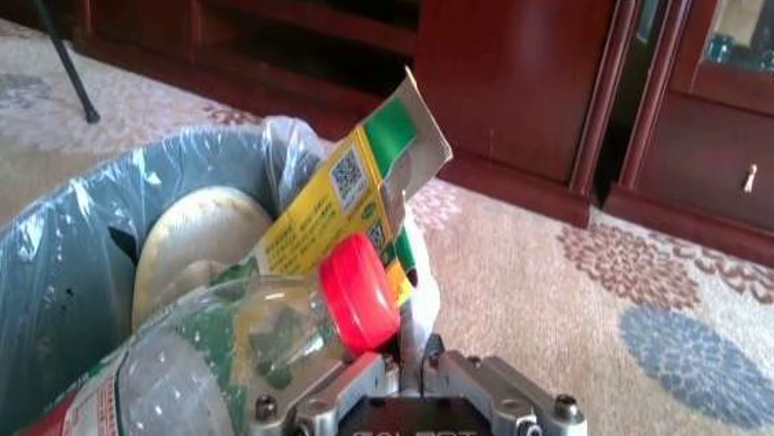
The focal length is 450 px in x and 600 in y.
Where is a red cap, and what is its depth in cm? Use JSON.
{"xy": [358, 290], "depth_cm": 15.9}
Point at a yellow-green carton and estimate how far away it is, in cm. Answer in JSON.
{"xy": [344, 186], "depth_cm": 22.2}
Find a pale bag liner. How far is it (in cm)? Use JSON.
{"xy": [63, 262], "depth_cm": 23.1}
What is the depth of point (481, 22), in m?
1.121
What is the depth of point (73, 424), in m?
0.150
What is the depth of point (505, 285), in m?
0.886
